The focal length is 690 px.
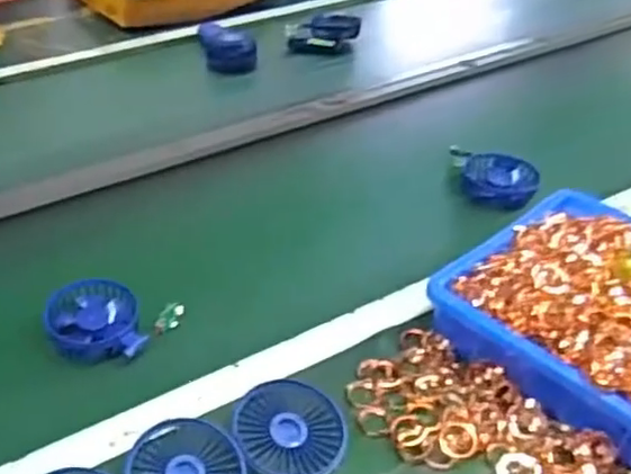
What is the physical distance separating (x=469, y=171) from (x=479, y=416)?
1.312 feet

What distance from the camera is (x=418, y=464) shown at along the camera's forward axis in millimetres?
551

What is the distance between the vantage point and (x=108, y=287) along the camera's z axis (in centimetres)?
65.3

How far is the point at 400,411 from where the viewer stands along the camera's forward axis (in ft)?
1.92

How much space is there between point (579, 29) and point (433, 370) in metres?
1.68

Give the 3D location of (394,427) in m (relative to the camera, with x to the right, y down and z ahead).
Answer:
(0.058, 0.150, 0.565)

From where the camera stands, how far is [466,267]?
65.9 cm

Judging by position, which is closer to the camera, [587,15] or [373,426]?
[373,426]

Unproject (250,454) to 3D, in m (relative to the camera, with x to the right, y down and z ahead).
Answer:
(-0.051, 0.164, 0.521)

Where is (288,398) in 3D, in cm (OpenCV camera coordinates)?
(-2.5, 13.1, 56.5)

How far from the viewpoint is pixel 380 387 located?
598 mm

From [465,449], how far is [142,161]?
56.2 cm

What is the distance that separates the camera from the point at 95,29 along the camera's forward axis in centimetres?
130.8

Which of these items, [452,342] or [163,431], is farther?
[452,342]

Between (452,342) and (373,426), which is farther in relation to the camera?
(452,342)

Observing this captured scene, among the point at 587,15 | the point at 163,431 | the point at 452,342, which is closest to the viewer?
the point at 163,431

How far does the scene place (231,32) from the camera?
1197 mm

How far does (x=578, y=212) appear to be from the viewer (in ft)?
2.46

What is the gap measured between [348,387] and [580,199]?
0.33m

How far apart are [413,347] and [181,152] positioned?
17.62 inches

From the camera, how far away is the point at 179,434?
525 millimetres

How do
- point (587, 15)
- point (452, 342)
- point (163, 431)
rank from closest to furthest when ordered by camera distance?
point (163, 431) < point (452, 342) < point (587, 15)

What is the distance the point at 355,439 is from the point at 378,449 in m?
0.02
